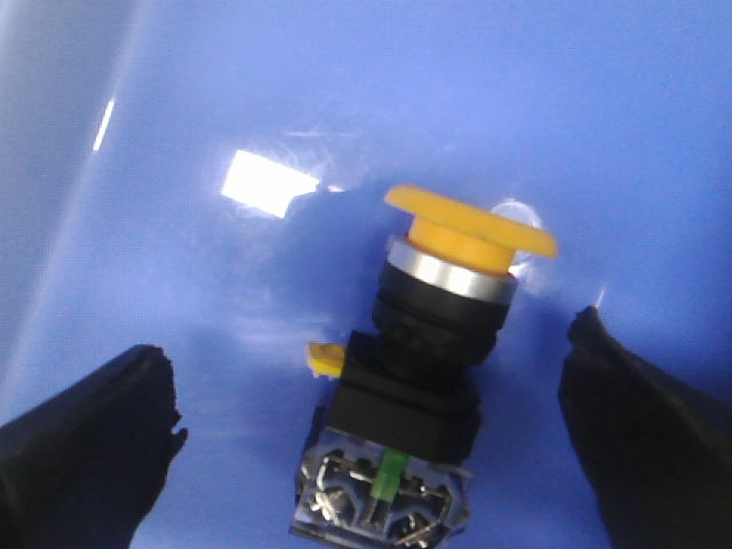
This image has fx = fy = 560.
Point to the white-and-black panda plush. No white-and-black panda plush in view
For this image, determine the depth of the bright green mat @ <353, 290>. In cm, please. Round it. Not found
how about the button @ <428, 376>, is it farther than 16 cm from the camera No
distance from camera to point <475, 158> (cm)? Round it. 14
